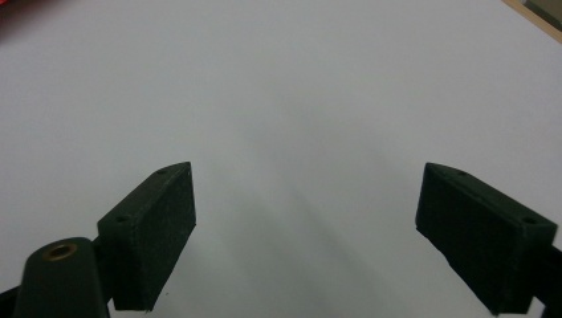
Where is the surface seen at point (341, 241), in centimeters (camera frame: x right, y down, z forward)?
(2.9, 3.9, 13.6)

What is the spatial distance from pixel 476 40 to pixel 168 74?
0.26 meters

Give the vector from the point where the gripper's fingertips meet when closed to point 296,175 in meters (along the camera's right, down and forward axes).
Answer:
(-0.001, 0.002, 0.035)

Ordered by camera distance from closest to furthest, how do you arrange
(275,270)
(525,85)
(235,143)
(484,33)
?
1. (275,270)
2. (235,143)
3. (525,85)
4. (484,33)

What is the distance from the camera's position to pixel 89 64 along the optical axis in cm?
15.0

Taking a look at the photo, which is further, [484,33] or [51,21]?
[484,33]

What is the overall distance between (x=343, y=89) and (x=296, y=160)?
6.5cm

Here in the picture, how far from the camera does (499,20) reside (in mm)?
278

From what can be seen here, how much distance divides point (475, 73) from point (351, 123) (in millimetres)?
133

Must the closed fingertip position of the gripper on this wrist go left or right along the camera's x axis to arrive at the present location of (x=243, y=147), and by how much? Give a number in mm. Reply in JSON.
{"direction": "left", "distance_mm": 28}

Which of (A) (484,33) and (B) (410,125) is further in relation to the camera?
(A) (484,33)

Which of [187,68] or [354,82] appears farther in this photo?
[354,82]

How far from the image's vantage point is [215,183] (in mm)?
135

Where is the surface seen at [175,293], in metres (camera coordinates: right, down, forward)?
(-0.040, 0.052, 0.110)

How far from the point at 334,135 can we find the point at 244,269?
0.287 feet

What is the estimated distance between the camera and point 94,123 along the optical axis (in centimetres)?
13.5

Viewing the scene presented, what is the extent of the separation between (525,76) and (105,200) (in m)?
0.32

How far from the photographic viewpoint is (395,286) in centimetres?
13.1

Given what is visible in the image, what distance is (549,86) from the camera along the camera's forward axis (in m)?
0.24

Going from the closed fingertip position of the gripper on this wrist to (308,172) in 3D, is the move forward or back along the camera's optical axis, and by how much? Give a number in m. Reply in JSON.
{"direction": "forward", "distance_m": 0.037}

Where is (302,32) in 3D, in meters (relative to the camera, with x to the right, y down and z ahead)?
(0.016, -0.089, 0.202)

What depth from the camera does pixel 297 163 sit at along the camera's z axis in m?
0.15

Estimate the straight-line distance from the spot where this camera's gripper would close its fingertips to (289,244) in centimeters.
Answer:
3.7

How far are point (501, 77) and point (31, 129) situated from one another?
12.38 inches

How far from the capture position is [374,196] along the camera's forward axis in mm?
152

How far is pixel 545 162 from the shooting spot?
0.643 feet

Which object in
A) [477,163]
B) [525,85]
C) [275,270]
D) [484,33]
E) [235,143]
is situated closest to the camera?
[275,270]
